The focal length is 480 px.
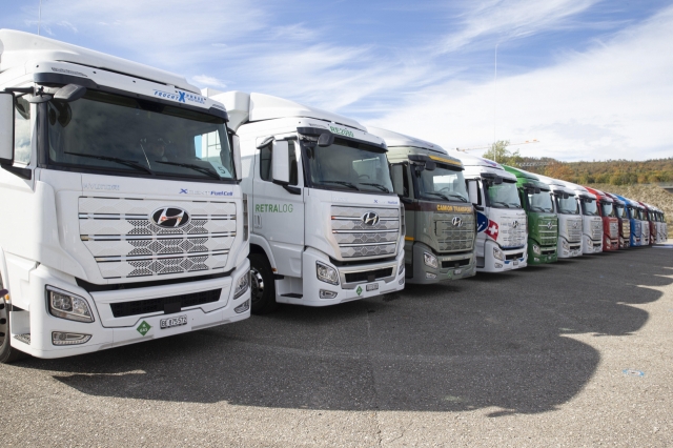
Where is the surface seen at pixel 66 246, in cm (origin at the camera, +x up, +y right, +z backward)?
(-19, -225, -401)

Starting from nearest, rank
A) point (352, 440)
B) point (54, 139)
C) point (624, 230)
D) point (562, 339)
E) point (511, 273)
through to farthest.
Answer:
point (352, 440) → point (54, 139) → point (562, 339) → point (511, 273) → point (624, 230)

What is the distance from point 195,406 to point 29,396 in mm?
1399

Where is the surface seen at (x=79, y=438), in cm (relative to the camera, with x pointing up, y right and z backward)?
(-146, -176, -329)

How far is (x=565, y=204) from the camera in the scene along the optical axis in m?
15.4

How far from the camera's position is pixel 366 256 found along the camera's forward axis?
6.98 meters

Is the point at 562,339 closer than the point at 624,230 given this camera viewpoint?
Yes

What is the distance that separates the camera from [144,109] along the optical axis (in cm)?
479

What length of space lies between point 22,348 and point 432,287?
7.85m

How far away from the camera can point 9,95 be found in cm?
408

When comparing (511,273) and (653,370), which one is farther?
(511,273)

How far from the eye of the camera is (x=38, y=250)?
3947 mm

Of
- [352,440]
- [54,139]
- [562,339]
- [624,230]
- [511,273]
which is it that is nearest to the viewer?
[352,440]

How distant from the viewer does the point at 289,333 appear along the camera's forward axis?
6117mm

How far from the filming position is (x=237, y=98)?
7574 mm

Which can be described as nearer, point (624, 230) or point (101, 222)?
point (101, 222)

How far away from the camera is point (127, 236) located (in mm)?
4316

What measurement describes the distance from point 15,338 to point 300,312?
3.97 meters

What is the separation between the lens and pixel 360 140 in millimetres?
7316

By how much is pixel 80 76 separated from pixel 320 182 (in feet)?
10.5

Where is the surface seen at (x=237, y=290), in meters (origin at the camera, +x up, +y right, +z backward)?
(-0.73, -1.09, -5.27)

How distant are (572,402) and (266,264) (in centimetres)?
436

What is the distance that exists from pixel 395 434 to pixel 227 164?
3.36m
